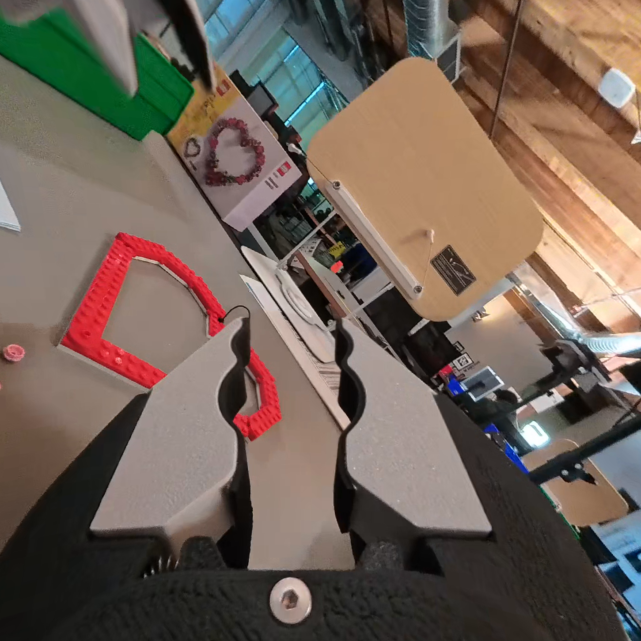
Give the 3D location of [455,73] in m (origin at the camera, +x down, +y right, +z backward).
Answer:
(-2.702, 1.448, -4.395)

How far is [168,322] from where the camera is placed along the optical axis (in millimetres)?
266

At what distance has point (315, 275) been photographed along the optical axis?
1.841 m

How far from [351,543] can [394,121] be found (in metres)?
0.548

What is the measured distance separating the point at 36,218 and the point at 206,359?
20.2cm

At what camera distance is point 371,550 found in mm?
57

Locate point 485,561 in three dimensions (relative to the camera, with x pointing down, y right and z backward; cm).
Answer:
(4.0, 2.7, -5.7)

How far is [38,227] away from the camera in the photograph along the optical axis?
0.217 meters

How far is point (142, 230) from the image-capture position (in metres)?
0.331

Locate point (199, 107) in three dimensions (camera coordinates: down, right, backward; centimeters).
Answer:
(-34.6, -20.7, -61.1)

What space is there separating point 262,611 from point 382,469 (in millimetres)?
36

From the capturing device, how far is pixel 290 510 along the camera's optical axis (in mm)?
234

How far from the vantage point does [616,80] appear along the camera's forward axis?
2.971 metres

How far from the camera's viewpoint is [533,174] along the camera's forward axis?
5377 millimetres

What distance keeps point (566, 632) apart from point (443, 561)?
0.017 m

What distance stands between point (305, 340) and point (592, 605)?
1.534 ft

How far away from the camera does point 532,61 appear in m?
4.296
